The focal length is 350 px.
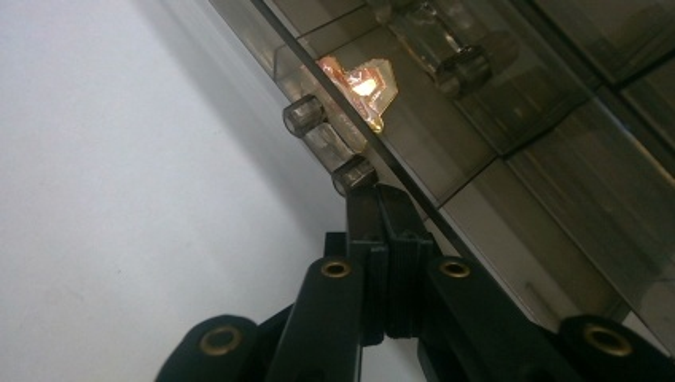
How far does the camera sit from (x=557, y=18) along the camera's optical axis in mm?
65

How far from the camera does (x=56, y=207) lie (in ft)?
0.343

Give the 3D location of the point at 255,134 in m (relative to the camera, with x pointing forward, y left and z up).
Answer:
(0.124, 0.029, 0.020)

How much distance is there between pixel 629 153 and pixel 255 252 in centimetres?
9.9

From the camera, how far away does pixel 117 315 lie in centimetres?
9.9

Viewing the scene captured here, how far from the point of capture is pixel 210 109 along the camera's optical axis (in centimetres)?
12.4

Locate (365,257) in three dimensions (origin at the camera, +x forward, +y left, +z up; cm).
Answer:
(7.2, -0.6, -1.4)

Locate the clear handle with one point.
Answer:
(327, 144)

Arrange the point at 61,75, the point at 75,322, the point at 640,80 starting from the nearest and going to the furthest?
the point at 640,80
the point at 75,322
the point at 61,75

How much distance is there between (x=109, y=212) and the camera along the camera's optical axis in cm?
10.7

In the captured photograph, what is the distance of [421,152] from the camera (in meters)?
0.114

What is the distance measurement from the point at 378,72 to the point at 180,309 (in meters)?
0.090

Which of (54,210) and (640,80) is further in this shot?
(54,210)

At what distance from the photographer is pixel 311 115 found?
0.090 m

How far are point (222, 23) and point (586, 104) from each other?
12.6cm

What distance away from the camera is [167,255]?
0.349 ft

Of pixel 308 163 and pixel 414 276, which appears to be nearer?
pixel 414 276
